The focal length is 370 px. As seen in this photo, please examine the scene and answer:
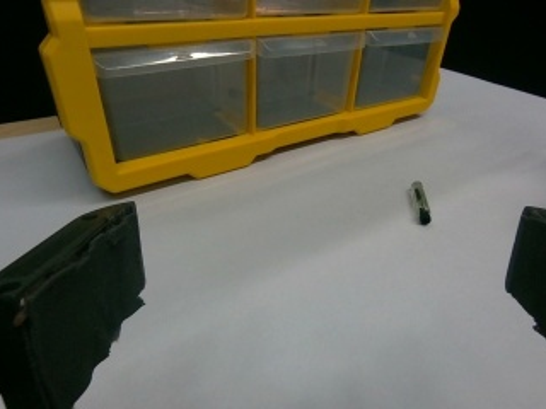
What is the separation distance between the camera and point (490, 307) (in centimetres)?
21.5

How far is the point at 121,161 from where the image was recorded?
28.5 centimetres

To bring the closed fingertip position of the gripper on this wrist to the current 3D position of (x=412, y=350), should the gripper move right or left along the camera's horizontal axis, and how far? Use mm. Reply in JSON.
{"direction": "right", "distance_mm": 58}

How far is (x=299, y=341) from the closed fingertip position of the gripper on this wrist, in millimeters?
102

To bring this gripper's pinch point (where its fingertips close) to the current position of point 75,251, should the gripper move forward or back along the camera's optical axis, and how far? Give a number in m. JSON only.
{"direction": "back", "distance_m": 0.047}

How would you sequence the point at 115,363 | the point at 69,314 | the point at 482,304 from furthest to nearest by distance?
the point at 482,304, the point at 115,363, the point at 69,314

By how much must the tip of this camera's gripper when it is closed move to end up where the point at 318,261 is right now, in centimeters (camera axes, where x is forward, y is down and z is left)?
(12.9, 3.0, -1.5)

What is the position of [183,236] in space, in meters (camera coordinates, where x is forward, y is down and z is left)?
(0.258, 0.022, 0.061)

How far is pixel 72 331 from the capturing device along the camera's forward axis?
6.6 cm

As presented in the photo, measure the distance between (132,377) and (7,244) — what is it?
137 millimetres

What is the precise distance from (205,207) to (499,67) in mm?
629

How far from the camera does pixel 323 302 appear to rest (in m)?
0.214

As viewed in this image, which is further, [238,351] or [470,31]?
[470,31]

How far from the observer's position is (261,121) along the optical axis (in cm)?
33.9

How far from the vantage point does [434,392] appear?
0.564 ft

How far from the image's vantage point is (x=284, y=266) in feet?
0.777

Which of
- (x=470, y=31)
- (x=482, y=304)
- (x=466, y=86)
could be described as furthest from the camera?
(x=470, y=31)

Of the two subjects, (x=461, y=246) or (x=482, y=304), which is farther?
(x=461, y=246)

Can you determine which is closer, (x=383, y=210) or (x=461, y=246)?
(x=461, y=246)

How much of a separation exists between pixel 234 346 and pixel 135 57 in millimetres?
192

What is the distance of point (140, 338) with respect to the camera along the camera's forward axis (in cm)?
19.2

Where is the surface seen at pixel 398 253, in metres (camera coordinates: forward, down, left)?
(0.251, 0.033, -0.086)

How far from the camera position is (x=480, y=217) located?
0.289 metres

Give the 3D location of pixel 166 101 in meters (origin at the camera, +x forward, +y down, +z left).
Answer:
(0.281, -0.077, 0.080)

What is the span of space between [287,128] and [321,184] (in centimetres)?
7.1

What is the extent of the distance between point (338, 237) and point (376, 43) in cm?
20.9

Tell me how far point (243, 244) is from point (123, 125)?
0.406 feet
